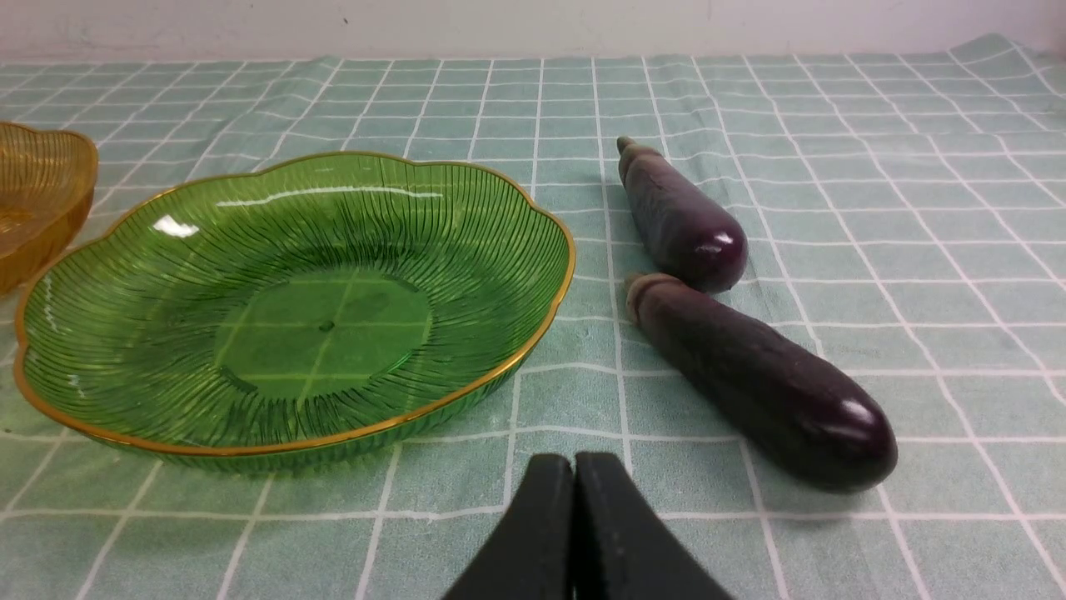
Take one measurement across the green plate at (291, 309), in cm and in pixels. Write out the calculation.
Actual size ≈ 23.8 cm
Edges: (16, 375), (575, 254)
Apparent size = √((575 - 16)² + (375 - 254)²) = 572 px
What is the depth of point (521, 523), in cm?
9.2
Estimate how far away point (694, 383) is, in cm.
33.5
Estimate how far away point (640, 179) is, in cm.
46.1
